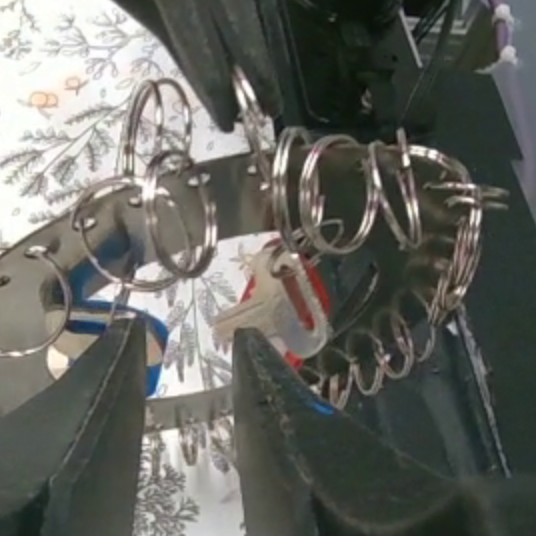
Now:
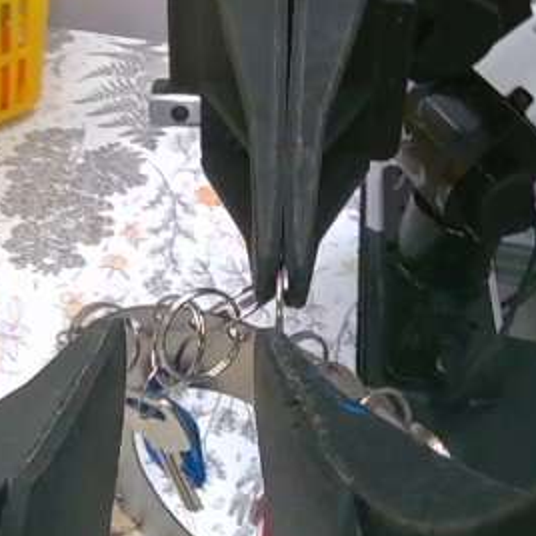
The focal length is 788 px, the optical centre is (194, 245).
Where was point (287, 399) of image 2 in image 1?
on the gripper
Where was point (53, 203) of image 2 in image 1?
out of view
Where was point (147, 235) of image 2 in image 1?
out of view
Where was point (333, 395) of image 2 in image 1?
on the gripper
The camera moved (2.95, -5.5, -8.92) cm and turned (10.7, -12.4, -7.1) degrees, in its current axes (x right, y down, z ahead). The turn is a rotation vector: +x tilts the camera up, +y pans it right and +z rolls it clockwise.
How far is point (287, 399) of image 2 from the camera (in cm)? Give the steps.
Same point in image 1: it moves with the camera, so can't triangulate
Depth ≈ 10.5 cm
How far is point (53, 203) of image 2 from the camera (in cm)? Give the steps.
Same point in image 1: out of view, so can't triangulate
Depth ≈ 55.5 cm
